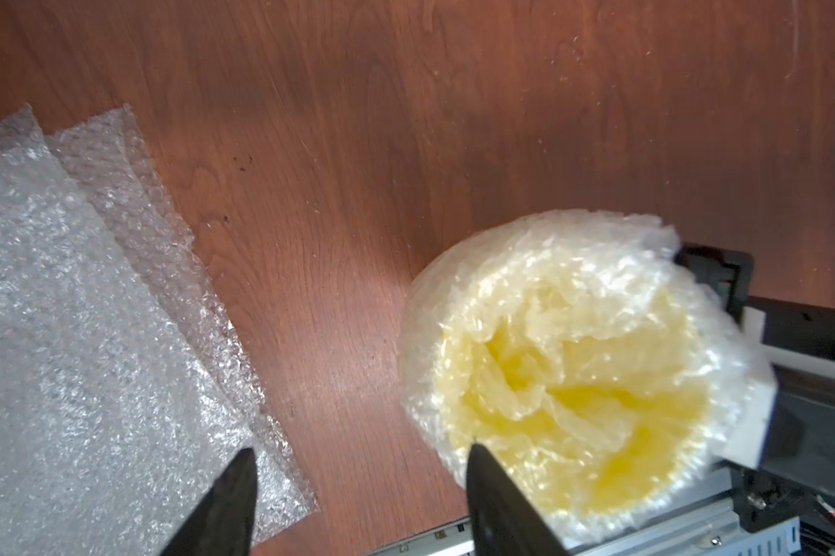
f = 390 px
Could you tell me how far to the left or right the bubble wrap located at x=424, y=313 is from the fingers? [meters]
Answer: right: 0.021
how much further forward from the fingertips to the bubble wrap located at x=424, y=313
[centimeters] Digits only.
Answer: 5.0
